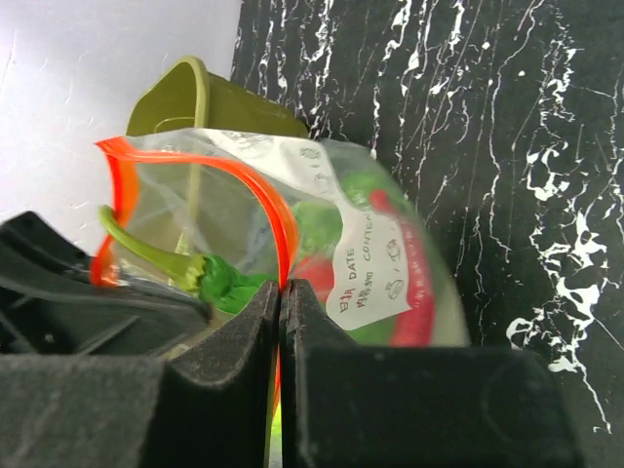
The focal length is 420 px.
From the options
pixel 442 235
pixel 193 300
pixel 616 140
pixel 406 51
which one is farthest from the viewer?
pixel 406 51

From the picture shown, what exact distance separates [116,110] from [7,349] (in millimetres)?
570

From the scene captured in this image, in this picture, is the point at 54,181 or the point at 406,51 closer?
the point at 406,51

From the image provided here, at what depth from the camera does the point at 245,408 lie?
72 millimetres

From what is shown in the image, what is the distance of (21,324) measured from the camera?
0.205m

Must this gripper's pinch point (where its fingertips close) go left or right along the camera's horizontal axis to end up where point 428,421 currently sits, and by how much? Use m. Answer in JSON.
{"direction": "right", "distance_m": 0.019}

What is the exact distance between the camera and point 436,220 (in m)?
0.397

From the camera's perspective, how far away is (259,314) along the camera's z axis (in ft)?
0.355

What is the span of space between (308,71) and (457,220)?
1.055 feet

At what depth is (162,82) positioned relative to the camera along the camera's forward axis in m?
0.539

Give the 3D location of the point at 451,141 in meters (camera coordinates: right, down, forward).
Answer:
(0.129, -0.085, 0.393)

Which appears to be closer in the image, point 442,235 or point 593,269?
point 593,269

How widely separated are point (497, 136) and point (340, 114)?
210 millimetres

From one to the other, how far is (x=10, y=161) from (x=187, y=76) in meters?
0.310

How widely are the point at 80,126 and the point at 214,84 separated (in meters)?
0.321

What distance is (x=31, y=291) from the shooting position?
0.658ft

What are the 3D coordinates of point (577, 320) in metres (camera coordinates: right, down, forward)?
(0.187, 0.061, 0.297)

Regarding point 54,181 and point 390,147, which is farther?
point 54,181

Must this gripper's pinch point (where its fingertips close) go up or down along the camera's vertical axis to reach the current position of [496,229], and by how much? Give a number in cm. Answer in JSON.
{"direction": "up", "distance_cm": 2.2}

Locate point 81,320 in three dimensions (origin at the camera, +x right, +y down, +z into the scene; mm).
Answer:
(-119, 44, 214)

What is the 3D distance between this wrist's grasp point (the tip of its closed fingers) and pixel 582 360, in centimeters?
25.3

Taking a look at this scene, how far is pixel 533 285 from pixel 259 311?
0.280m

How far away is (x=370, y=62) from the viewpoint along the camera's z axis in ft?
1.602

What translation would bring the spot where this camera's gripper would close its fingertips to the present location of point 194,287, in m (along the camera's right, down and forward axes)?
(-0.048, 0.008, 0.062)

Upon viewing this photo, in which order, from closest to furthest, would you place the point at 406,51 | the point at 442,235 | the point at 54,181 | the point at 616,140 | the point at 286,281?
1. the point at 286,281
2. the point at 616,140
3. the point at 442,235
4. the point at 406,51
5. the point at 54,181

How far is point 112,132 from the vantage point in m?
0.682

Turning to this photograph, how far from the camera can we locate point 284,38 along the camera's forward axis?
0.638 m
